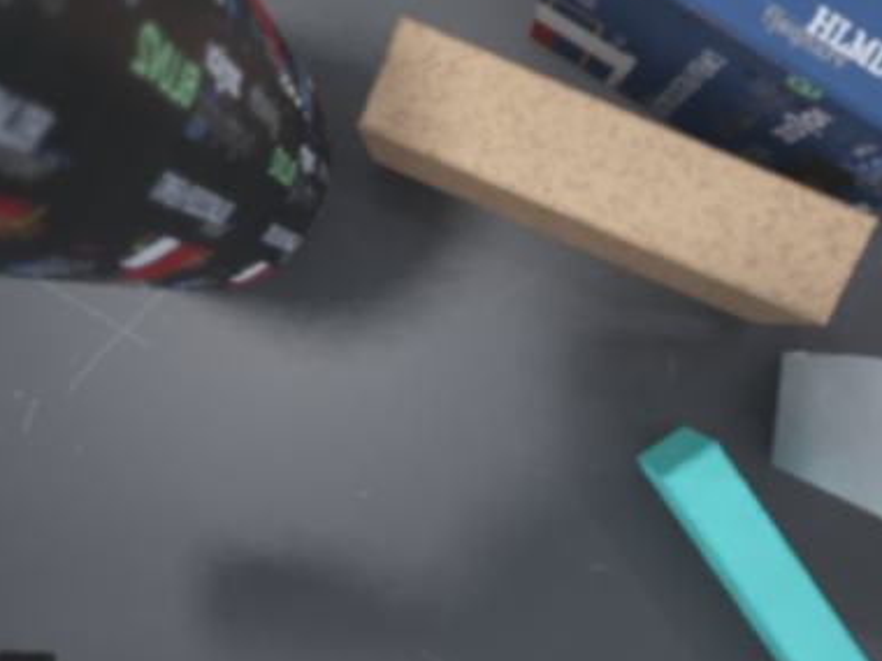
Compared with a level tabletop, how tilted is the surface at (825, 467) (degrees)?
approximately 90°
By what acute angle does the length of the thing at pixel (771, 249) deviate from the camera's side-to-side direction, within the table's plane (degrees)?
approximately 23°
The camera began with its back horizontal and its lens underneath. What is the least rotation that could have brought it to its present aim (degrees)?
approximately 2°
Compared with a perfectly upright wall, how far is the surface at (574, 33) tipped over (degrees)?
approximately 0°
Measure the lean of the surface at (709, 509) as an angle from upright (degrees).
approximately 90°
